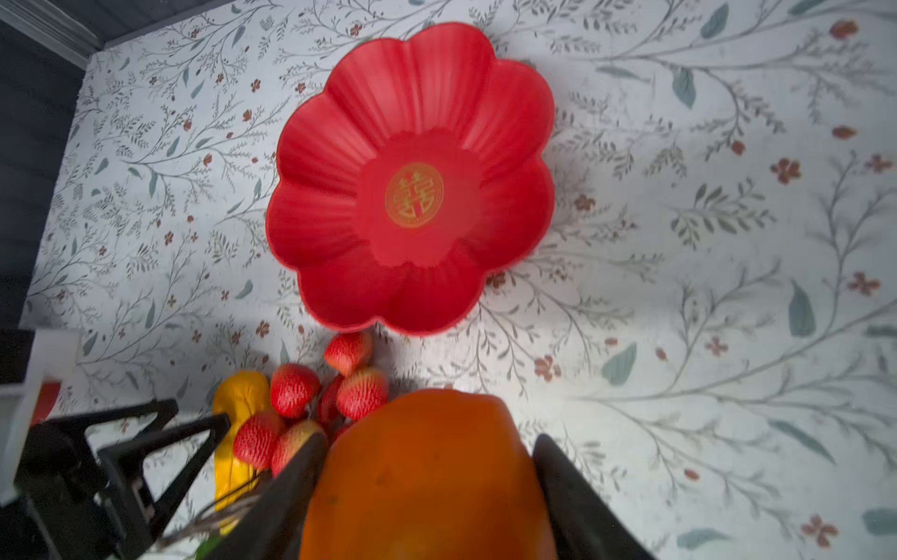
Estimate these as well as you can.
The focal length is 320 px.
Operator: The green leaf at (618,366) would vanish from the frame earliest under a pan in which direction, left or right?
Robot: left
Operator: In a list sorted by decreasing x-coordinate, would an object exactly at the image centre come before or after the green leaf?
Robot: after
